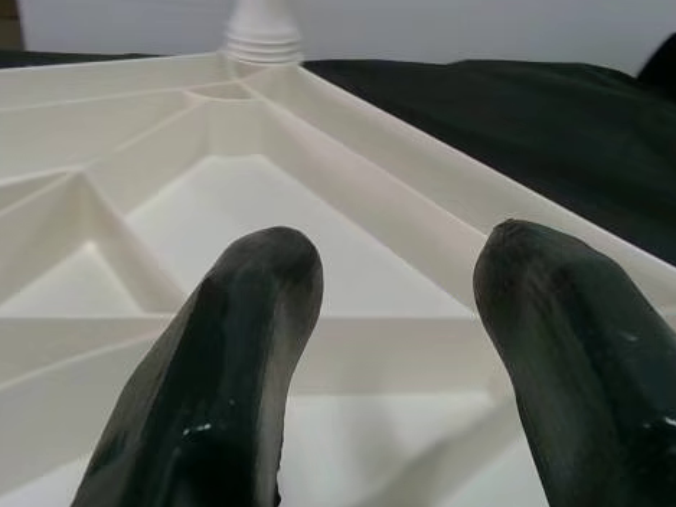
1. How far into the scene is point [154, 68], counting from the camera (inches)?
13.1 inches.
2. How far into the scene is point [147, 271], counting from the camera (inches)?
8.4 inches.
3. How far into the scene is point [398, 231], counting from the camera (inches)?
10.0 inches.
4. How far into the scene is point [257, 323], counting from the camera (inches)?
2.7 inches.
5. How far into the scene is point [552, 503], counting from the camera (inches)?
2.9 inches.
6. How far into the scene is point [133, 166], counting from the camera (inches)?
10.7 inches.
